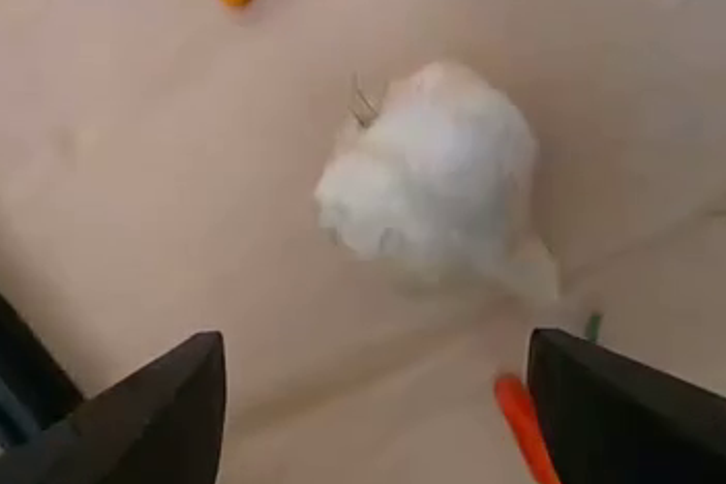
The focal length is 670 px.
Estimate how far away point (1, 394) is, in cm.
19.5
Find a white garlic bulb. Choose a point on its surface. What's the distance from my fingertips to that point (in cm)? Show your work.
Where the fingertips would meet: pixel (373, 370), depth ≈ 11.0 cm
White garlic bulb: pixel (422, 191), depth ≈ 12.6 cm
Ahead = object depth - fingertip depth = 12.6 - 11.0 = 1.6 cm
Right of the fingertips ≈ 1.1 cm
Down from the fingertips ≈ -3.1 cm
Total distance = √(ahead² + right² + down²) = √(1.6² + 1.1² + (-3.1)²) = 3.7 cm
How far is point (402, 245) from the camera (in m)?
0.13
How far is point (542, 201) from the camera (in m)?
0.16
